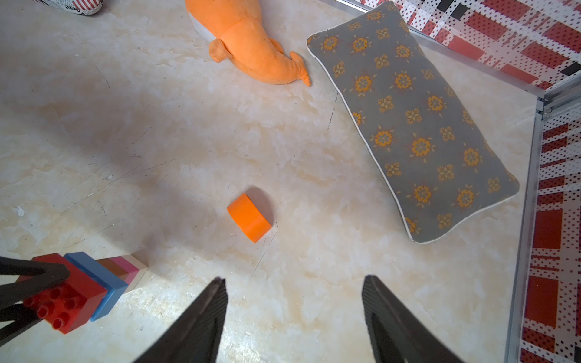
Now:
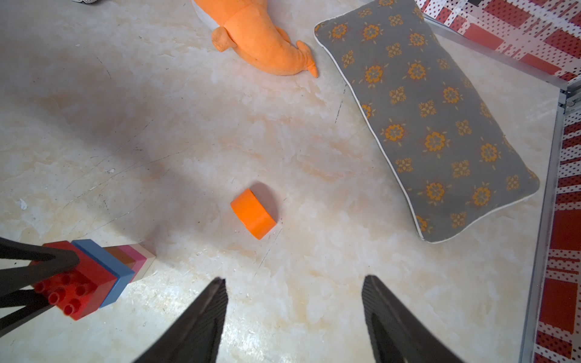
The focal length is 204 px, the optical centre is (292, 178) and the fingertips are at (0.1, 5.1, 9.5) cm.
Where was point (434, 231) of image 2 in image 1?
[423, 232]
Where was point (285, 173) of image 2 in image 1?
[280, 178]
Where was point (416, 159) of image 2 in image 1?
[404, 164]
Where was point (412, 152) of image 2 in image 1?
[400, 157]
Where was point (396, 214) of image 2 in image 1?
[387, 216]
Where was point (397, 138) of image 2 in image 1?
[386, 144]
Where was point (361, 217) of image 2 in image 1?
[353, 219]
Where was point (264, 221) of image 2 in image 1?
[260, 225]
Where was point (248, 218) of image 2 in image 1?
[244, 222]
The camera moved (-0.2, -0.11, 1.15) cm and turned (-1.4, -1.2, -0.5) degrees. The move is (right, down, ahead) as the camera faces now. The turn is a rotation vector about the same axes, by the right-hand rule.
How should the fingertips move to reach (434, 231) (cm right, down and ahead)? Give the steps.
Same point in image 1: (423, 232)
Lens distortion: small
Corrected for the turn = (423, 232) rotated by (1.4, 1.2, 0.5) degrees = (428, 229)
Disparity in x = 428 − 434 = -6 px, too small to triangulate
Depth ≈ 27.7 cm
Right of the camera ≈ 19.4 cm
Down from the camera ≈ 6.7 cm
Offset = (right, down, depth) − fingertips = (19.4, 6.7, 27.7) − (0.1, 5.1, 9.5) = (19.3, 1.6, 18.2) cm
Would the fingertips close on that exact spot? no
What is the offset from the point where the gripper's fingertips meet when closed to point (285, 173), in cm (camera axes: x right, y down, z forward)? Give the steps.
Same point in image 1: (280, 178)
Lens distortion: small
Corrected for the turn = (280, 178) rotated by (1.4, 1.2, 0.5) degrees = (284, 173)
Disparity in x = 284 − 285 = -1 px, too small to triangulate
Depth ≈ 31.0 cm
Right of the camera = (x − centre x) × depth ÷ focal length = (285 − 292) × 31.0 ÷ 204 = -1.1 cm
Down from the camera = (y − centre y) × depth ÷ focal length = (173 − 178) × 31.0 ÷ 204 = -0.8 cm
Offset = (right, down, depth) − fingertips = (-1.1, -0.8, 31.0) − (0.1, 5.1, 9.5) = (-1.2, -5.9, 21.5) cm
Would the fingertips close on that exact spot? no
